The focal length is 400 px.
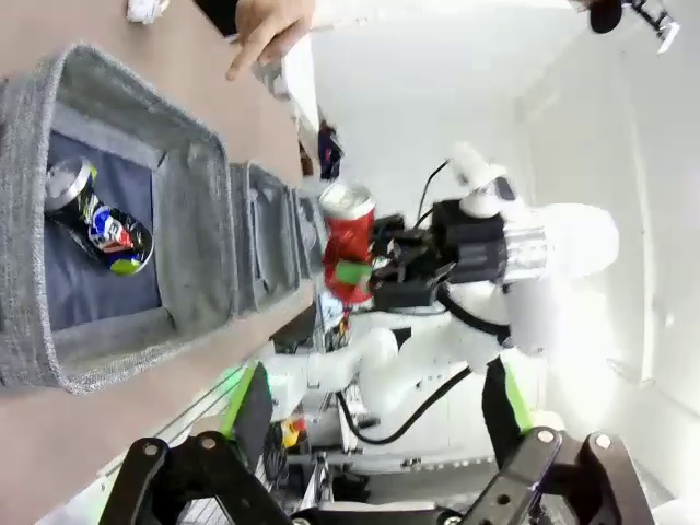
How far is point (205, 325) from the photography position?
420 mm

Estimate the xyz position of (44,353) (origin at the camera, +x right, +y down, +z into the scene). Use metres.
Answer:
(-0.167, 0.046, 0.163)

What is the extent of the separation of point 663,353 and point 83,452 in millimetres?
2399

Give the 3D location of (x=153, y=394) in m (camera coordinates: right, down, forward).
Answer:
(-0.219, 0.137, 0.380)

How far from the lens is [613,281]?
2.205 m

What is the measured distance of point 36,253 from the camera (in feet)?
0.523

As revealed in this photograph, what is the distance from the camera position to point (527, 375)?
138.96 inches

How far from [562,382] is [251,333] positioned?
3.193 metres

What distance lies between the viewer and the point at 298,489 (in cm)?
111.5

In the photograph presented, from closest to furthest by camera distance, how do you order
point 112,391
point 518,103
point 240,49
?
point 112,391 < point 240,49 < point 518,103

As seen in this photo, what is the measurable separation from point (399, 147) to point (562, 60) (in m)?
1.783

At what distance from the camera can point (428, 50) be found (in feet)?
8.419

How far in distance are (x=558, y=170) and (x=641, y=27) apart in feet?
5.136

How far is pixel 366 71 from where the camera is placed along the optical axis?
2929 mm

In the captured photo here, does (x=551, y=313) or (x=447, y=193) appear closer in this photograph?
(x=551, y=313)

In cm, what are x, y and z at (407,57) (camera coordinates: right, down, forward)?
(39.9, -158.7, 267.8)

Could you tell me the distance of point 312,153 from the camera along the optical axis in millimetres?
2592

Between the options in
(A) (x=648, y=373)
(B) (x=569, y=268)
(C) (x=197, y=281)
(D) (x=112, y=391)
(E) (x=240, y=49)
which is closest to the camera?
(D) (x=112, y=391)

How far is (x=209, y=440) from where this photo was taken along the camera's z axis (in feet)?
0.328

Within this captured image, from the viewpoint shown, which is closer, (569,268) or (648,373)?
(569,268)

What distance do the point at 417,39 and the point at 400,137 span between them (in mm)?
1323

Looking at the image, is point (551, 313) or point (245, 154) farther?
point (245, 154)

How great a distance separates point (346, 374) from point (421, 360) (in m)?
0.216
